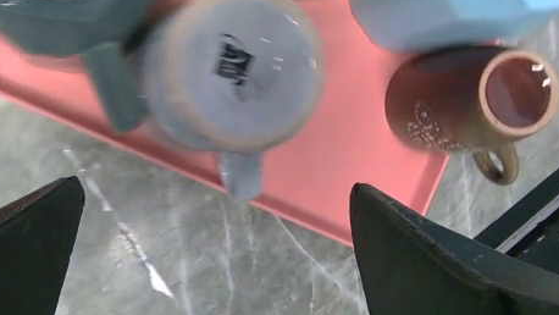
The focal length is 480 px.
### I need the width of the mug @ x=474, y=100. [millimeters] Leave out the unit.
63

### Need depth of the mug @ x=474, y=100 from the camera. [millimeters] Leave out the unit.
230

